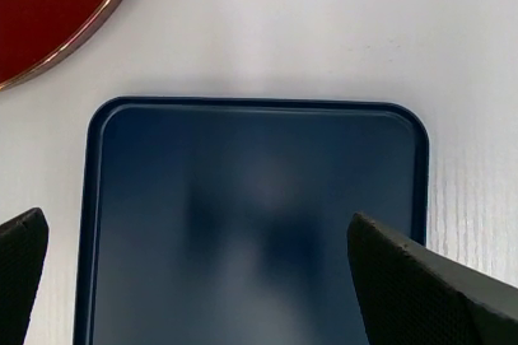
Q1. What is the lateral distance, with direction, from the gripper tips to the lid at (253, 267), in cm? Just the number. Use signs: + is right.
A1. 3.0

Q2. Quick check: fingertips to the lid at (253, 267), along the approach axis, how far, in cm? Just the number.
A2. 5.0

